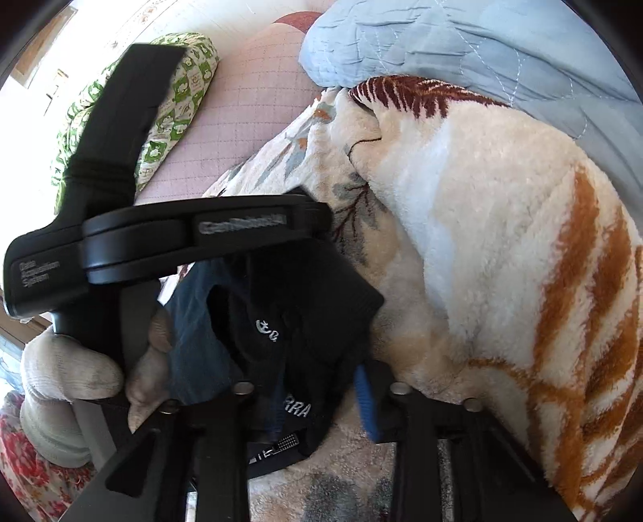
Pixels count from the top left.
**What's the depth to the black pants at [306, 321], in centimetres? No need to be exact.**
The black pants at [306, 321] sits about 11 cm away.

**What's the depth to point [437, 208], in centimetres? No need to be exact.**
Point [437, 208] sits about 7 cm away.

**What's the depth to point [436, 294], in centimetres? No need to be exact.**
Point [436, 294] sits about 8 cm away.

